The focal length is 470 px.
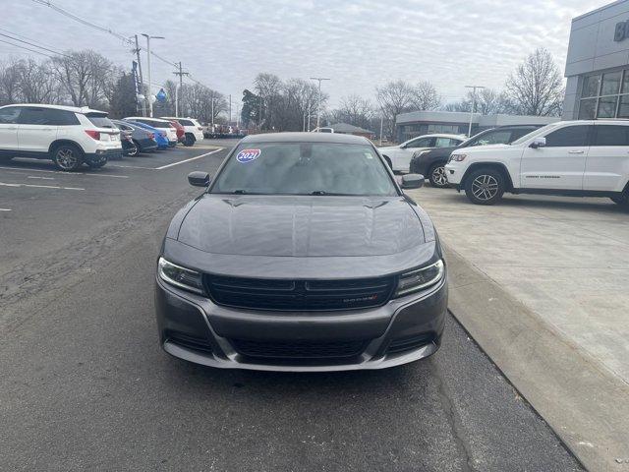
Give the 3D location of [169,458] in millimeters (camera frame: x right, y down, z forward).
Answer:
(-702, 1077, 2264)

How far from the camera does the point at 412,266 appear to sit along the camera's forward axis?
8.94 feet

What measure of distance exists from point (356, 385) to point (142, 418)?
49.8 inches

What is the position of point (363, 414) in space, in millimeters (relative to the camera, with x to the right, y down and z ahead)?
(277, 1016, 2664)

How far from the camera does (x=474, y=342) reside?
12.0 feet

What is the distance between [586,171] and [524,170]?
3.78 feet

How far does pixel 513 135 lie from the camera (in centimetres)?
1222

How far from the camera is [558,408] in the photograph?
2.77 meters

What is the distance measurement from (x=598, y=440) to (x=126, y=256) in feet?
16.8

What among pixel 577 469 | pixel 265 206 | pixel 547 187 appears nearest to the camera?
pixel 577 469

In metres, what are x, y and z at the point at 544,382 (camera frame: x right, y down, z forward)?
(1.50, 0.95, 3.05)

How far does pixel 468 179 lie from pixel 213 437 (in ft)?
30.4

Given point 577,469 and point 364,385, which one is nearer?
point 577,469

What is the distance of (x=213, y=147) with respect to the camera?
38281mm

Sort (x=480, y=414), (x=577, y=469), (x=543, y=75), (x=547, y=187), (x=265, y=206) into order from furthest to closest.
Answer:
(x=543, y=75), (x=547, y=187), (x=265, y=206), (x=480, y=414), (x=577, y=469)

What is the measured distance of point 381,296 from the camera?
2.64 meters

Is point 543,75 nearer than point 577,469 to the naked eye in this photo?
No

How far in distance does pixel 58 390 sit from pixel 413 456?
2.09 metres

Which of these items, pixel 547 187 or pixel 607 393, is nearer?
pixel 607 393

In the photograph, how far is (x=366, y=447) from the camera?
2.39m

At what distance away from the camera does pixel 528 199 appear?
11750 mm

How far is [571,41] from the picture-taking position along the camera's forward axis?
18891 mm

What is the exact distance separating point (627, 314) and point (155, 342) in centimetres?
392
